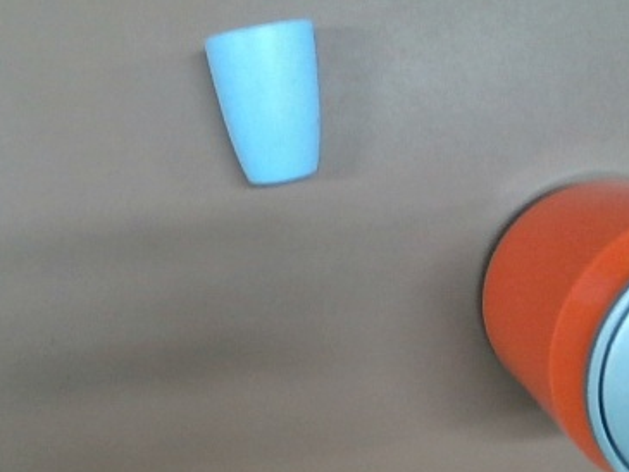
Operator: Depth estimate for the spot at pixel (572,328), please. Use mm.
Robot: I'd estimate 378 millimeters.
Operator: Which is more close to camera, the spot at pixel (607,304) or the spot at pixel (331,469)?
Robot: The spot at pixel (607,304).
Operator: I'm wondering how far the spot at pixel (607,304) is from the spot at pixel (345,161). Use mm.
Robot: Estimated: 243 millimeters.
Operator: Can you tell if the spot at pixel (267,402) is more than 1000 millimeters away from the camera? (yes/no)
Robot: no
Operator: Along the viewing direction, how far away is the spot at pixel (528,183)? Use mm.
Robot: Approximately 537 millimeters.
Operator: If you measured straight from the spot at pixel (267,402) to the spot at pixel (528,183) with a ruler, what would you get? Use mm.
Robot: Best guess: 280 millimeters.
